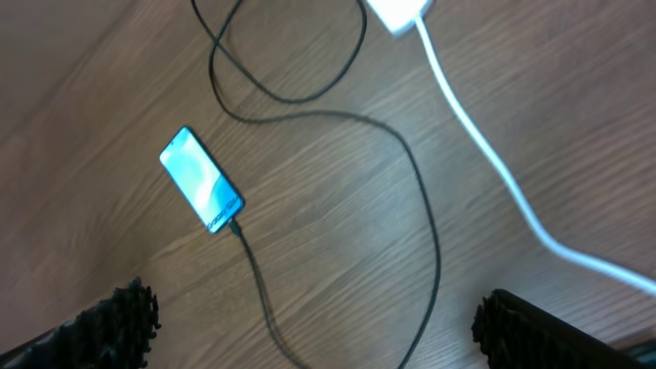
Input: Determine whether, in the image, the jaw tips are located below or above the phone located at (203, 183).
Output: below
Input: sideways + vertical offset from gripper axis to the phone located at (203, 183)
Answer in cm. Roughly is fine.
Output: left: 18, down: 13
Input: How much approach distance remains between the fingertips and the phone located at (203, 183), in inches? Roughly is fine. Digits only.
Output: 15
